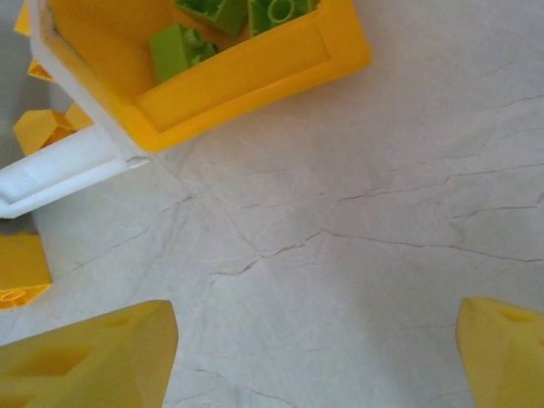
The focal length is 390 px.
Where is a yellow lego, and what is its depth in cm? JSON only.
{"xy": [22, 271], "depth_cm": 24.4}
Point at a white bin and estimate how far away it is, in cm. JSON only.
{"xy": [59, 178], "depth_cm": 20.8}
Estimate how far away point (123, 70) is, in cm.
17.7
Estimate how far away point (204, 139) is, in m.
0.219
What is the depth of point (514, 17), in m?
0.161
